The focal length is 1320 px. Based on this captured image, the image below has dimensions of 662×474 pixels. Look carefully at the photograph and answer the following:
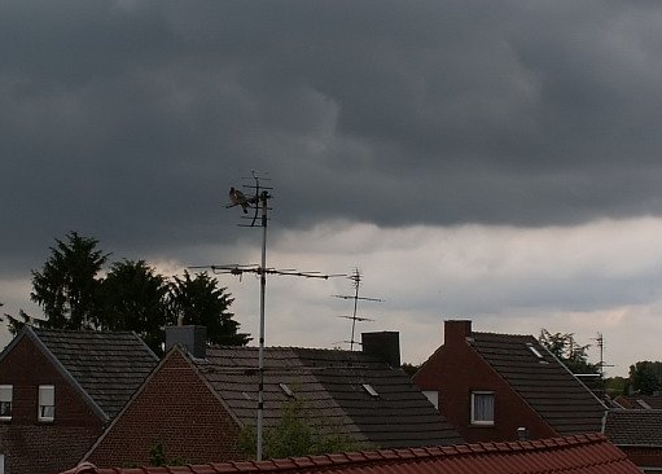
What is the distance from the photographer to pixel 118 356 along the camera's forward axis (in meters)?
53.5

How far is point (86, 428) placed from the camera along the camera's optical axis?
51755mm

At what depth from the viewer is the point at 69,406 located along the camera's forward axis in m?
52.1

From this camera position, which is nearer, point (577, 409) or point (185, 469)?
point (185, 469)

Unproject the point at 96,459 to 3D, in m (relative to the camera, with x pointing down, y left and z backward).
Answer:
(7.23, 7.63, -42.43)

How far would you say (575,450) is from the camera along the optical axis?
60.2ft

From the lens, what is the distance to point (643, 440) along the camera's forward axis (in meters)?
49.8

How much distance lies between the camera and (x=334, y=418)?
40134 mm

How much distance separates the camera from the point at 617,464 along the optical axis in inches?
729

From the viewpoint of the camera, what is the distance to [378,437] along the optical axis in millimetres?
41138

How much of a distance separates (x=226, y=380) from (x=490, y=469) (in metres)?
24.8

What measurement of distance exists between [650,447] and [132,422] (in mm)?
20091

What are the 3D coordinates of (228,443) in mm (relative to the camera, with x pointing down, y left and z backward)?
(6106, 3023, -38636)

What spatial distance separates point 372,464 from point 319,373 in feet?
92.8

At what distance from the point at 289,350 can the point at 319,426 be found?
6.22 m

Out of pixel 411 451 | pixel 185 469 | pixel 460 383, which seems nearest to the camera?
pixel 185 469

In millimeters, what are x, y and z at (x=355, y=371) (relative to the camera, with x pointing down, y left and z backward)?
(4573, -840, -44758)

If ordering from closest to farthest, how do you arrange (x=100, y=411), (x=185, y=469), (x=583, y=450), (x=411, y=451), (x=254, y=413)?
(x=185, y=469), (x=411, y=451), (x=583, y=450), (x=254, y=413), (x=100, y=411)

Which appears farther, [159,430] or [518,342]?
[518,342]

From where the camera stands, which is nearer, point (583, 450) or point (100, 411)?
point (583, 450)

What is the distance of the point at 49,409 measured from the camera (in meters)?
52.8

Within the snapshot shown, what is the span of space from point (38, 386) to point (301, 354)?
14654 millimetres

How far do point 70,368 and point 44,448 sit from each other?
4055mm
